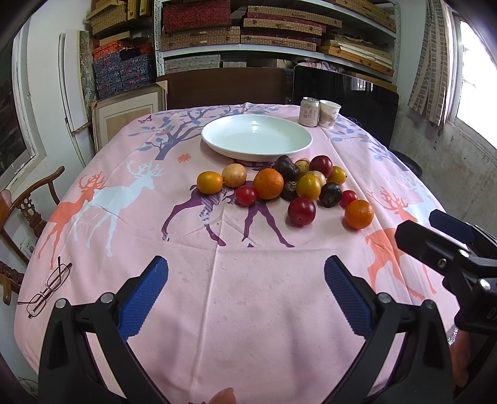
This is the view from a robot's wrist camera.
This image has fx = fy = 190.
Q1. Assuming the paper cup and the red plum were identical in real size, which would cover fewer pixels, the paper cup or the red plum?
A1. the paper cup

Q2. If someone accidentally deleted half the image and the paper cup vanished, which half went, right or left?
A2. right

